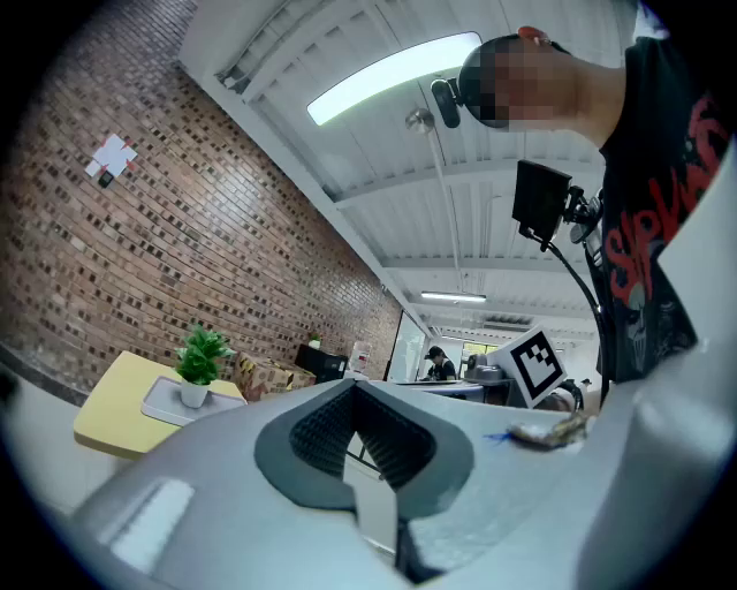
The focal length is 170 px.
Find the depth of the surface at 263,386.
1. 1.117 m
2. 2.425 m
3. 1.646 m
1.
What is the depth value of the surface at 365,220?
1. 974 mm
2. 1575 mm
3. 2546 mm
3.
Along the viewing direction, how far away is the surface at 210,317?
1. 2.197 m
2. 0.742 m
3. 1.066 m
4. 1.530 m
3.
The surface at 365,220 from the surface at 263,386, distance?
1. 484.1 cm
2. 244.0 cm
2.
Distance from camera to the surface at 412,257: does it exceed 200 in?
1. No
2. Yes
1.
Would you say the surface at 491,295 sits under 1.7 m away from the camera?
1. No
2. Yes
1.
